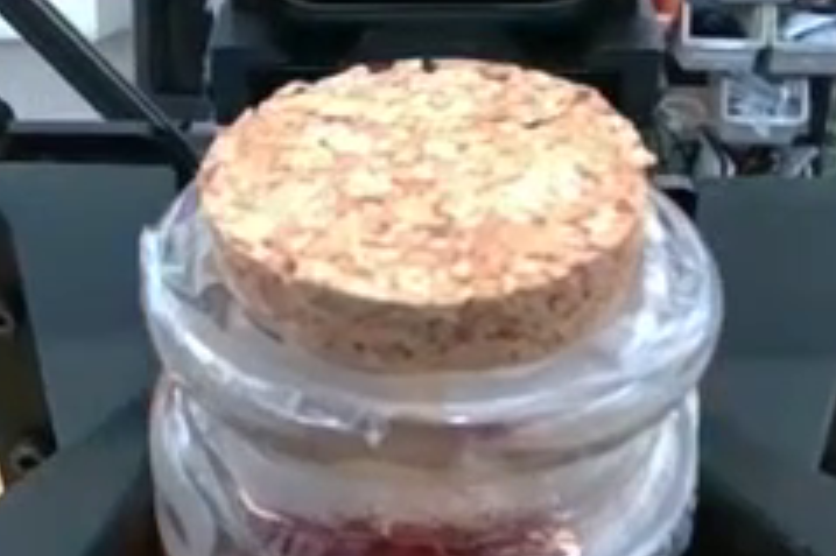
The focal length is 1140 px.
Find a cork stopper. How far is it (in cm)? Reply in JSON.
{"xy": [424, 190], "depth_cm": 7.7}
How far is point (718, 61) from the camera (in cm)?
201.1
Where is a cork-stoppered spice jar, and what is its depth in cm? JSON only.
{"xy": [431, 274], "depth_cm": 7.0}
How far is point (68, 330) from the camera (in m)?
0.131
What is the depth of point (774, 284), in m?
0.123
